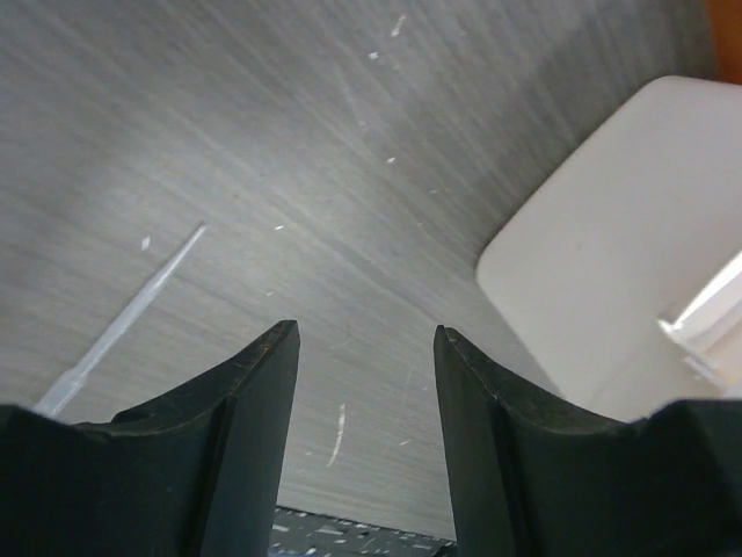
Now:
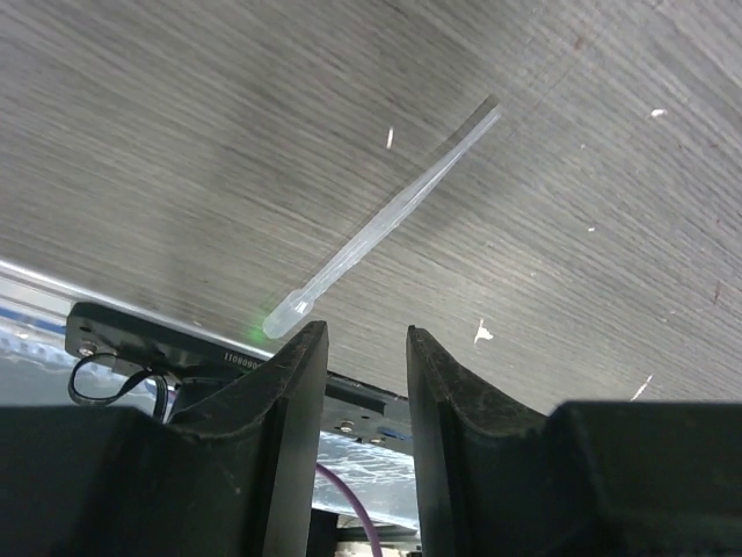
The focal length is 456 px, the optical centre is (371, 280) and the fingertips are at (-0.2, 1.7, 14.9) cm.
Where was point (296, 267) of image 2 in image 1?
[70, 348]
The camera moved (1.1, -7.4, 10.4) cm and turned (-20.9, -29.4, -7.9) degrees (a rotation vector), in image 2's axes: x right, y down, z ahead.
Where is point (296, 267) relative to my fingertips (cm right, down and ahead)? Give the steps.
Same point in image 1: (70, 348)
Lens distortion: small
Corrected for the turn = (70, 348) rotated by (20.9, 29.4, 7.9) degrees = (342, 158)
Shift in y = 158 - 267 = -109 px
Pixels from centre = 158 - 280 = -122 px
Depth = (focal length * move down - pixels from centre * move ahead) / shift = (456 * (-7.4) - (-122) * 10.4) / (-109) = (-3374.4 - (-1268.8)) / (-109) = -2105.6 / (-109) = 19.3 cm
Right of the camera = (x - centre x) * depth / focal length = (296 - 371) * 19.3 / 456 = -3.2 cm
Down from the camera = (y - centre y) * depth / focal length = (267 - 280) * 19.3 / 456 = -0.6 cm
Offset = (right, down, depth) - fingertips = (-3.2, -0.6, 19.3) - (-0.2, 1.7, 14.9) = (-3.0, -2.3, 4.4) cm
Between the fingers? no
